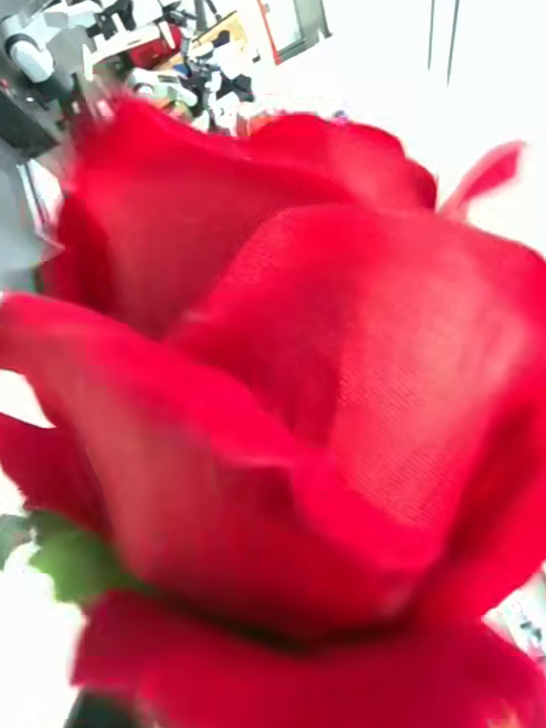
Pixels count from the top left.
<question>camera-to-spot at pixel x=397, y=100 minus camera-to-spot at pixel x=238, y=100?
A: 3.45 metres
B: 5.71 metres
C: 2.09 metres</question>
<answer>C: 2.09 metres</answer>
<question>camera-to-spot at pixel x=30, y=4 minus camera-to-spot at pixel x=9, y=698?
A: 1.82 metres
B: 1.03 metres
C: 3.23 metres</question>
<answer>A: 1.82 metres</answer>
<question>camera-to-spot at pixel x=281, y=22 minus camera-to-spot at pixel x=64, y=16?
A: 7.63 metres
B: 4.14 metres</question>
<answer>B: 4.14 metres</answer>
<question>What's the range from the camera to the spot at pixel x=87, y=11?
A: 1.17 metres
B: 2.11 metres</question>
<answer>B: 2.11 metres</answer>
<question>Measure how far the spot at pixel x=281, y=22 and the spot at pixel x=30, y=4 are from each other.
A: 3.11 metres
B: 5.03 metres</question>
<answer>B: 5.03 metres</answer>
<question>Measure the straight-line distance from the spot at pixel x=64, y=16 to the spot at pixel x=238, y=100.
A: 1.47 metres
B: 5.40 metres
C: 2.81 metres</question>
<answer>A: 1.47 metres</answer>
